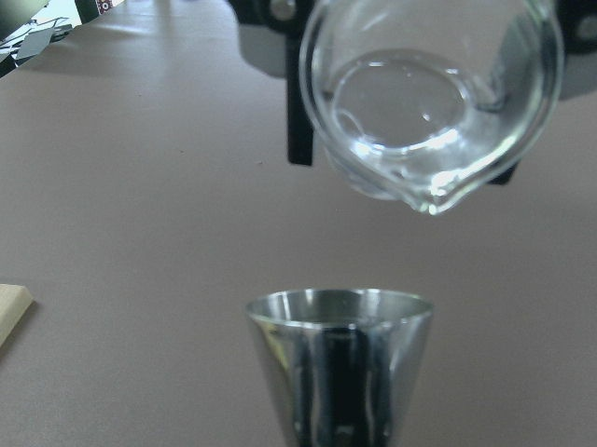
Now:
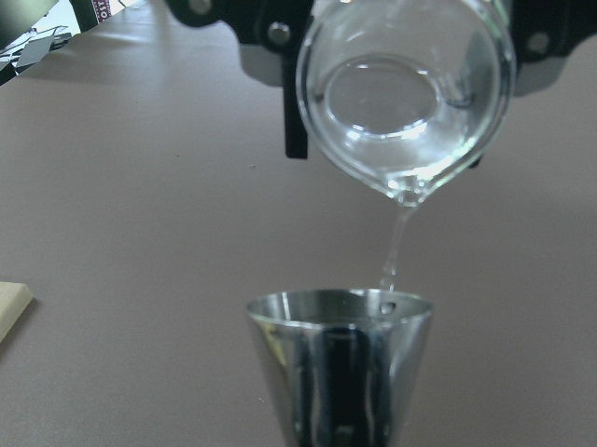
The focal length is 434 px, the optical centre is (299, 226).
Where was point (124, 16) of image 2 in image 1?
[126, 7]
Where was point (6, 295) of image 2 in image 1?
[5, 298]
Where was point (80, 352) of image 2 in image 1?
[83, 358]
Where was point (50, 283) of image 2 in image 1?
[51, 285]
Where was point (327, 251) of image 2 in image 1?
[338, 252]
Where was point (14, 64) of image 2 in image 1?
[14, 56]
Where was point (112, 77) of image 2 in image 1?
[114, 70]
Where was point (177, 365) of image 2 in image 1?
[184, 372]
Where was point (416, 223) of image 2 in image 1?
[430, 222]
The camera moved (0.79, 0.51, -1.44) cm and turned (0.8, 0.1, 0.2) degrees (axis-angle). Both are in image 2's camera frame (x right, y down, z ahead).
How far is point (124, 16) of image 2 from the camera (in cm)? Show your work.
In image 1: (126, 7)
Lens distortion: small
Without the rotation = (126, 7) rotated by (-0.8, -0.1, -0.2) degrees = (126, 15)
Shift in x = 126 - 124 = 2 px, too small to triangulate
Depth by eye ≈ 96.5 cm
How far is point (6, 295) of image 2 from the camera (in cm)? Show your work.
In image 1: (5, 298)
Lens distortion: small
Without the rotation = (5, 298) rotated by (-0.8, -0.1, -0.2) degrees = (3, 305)
Shift in y = 305 - 295 = 10 px
Pixels from centre = 305 - 226 = 79 px
Depth = (focal length × move down - pixels from centre × move ahead) / shift = (434 × 0.51 - 79 × (-1.44)) / 10 = (221.34 - (-113.76)) / 10 = 335.1 / 10 = 33.5 cm
